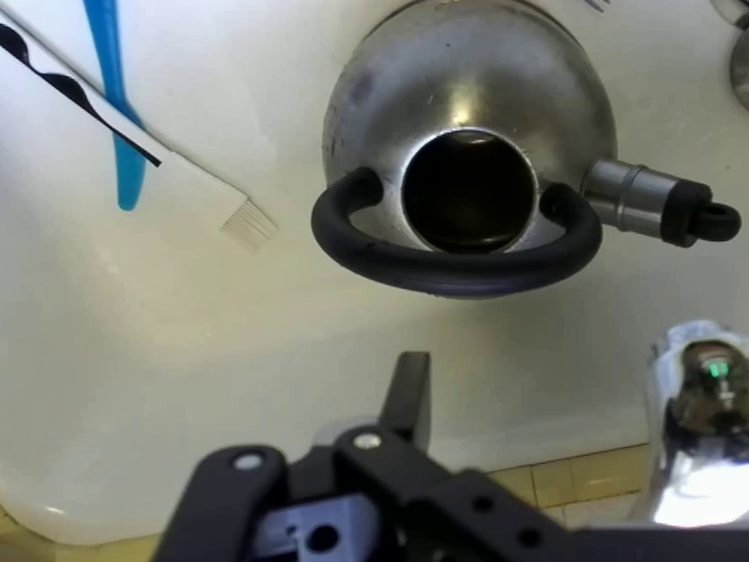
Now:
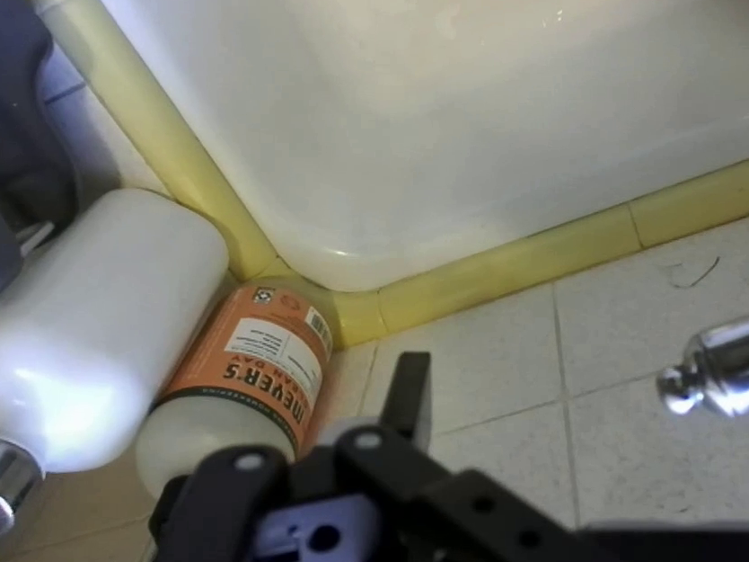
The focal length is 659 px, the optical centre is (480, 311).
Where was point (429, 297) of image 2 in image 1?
[139, 560]
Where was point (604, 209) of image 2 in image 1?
hidden
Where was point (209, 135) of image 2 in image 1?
out of view
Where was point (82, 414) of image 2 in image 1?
out of view
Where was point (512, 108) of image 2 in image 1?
[255, 384]
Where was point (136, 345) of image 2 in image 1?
out of view
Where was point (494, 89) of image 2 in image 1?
[250, 358]
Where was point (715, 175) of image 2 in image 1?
hidden
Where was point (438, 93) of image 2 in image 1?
[205, 352]
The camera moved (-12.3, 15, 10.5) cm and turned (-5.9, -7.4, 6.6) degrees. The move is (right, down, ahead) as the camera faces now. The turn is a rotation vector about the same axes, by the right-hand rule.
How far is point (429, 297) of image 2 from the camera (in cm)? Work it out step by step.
Match in image 1: (139, 560)
Lens distortion: small
Corrected for the turn = (139, 560) rotated by (5.9, 7.4, -6.6) degrees = (274, 504)
Parallax in y = 504 − 297 = 207 px
Pixels from centre = 504 − 311 = 193 px
Depth = (focal length × move down − pixels from centre × move ahead) ÷ parallax = (659 × 15 − 193 × 10.5) ÷ 207 = (9885 − 2026.5) ÷ 207 = 7858.5 ÷ 207 = 38.0 cm
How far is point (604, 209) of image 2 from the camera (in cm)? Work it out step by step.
Match in image 1: hidden, so can't triangulate
Depth ≈ 35.8 cm
